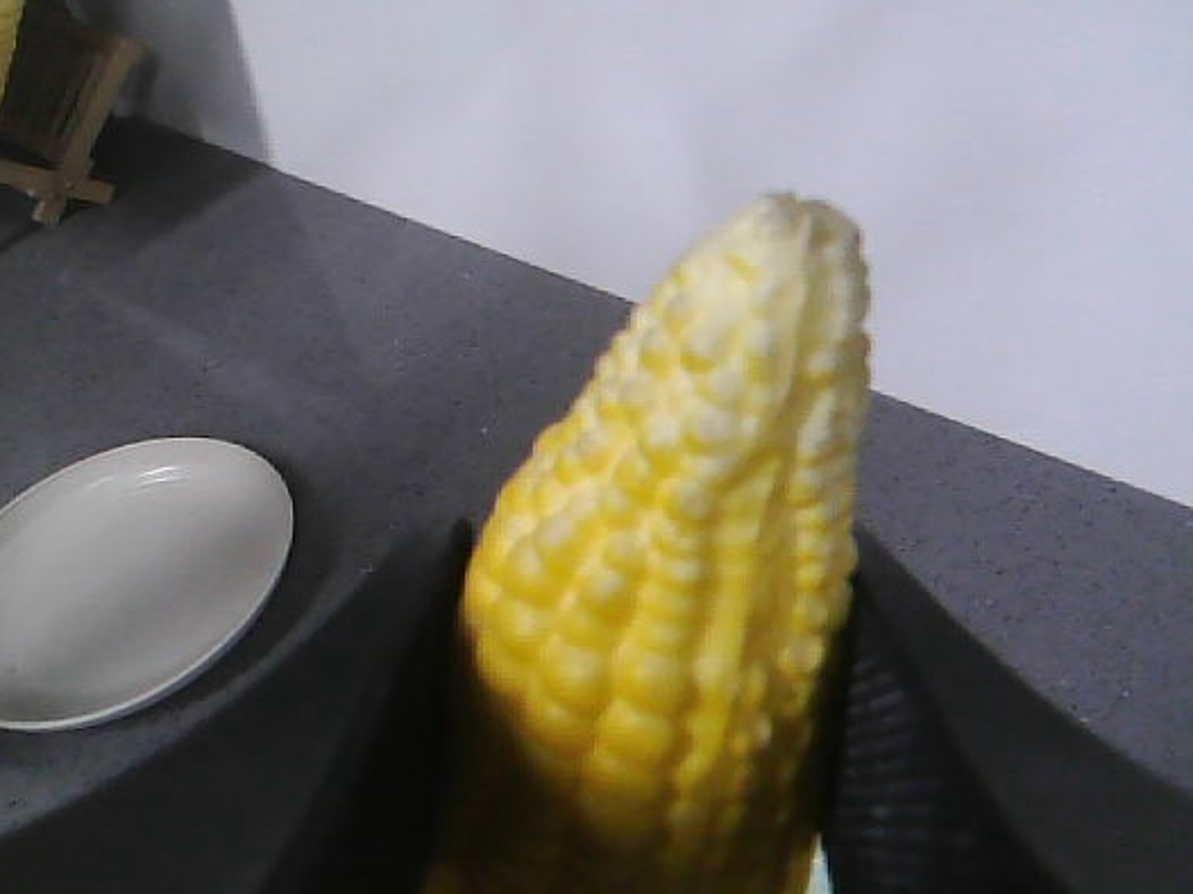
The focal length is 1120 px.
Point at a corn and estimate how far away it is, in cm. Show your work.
Position in the image: (656, 593)
Endpoints: (483, 531), (847, 578)
Size in the image = √((847 − 483)² + (578 − 531)²) = 367 px
Actual size ≈ 3.3 cm
Depth = focal length × actual size ÷ size in the image = 1120 × 3.3 ÷ 367 = 10.1 cm
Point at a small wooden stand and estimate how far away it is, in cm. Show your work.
Position in the image: (71, 66)
Endpoints: (36, 218), (88, 28)
Size in the image = √((88 − 36)² + (218 − 28)²) = 197 px
Actual size ≈ 18.7 cm
Depth = focal length × actual size ÷ size in the image = 1120 × 18.7 ÷ 197 = 106.3 cm
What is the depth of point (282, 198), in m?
1.01
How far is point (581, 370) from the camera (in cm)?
78.3
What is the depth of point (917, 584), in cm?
10.4
